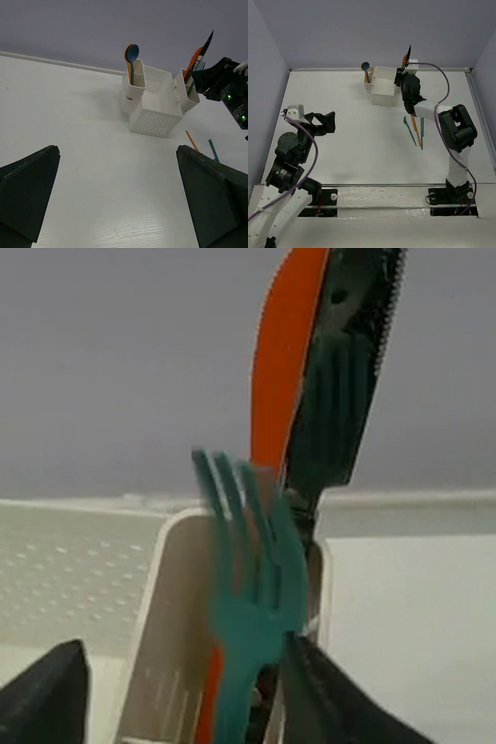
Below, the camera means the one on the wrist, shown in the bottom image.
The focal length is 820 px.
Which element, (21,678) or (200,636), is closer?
(21,678)

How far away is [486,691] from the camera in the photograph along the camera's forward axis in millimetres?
339

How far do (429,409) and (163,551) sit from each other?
22.3cm

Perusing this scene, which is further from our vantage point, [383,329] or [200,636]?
[200,636]

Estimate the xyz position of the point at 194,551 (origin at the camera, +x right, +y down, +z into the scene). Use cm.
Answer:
(-1.5, 1.5, 22.1)

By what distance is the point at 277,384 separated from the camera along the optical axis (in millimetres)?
197

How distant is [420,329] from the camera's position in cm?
36.2

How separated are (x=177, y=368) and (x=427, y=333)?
0.111 metres

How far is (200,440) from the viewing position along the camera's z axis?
405 mm

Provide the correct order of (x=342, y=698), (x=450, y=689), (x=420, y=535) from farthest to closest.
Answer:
1. (x=420, y=535)
2. (x=450, y=689)
3. (x=342, y=698)

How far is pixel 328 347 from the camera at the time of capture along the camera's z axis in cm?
18.6

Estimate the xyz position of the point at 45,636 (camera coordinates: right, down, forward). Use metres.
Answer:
(-0.087, 0.061, 0.346)

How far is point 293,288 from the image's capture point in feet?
0.618

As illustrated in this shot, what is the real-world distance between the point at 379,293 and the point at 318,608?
0.077m

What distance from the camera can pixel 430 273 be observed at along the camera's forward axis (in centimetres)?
34.3

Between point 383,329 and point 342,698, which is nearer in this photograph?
point 342,698

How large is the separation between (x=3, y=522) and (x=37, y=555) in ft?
0.065

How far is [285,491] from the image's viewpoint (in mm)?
200

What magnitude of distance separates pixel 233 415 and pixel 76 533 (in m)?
0.125

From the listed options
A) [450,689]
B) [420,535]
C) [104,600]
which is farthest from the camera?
[420,535]

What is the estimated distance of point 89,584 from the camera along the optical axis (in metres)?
0.313

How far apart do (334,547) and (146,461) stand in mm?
104

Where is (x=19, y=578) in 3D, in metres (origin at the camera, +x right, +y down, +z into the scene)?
(-0.091, 0.033, 0.319)
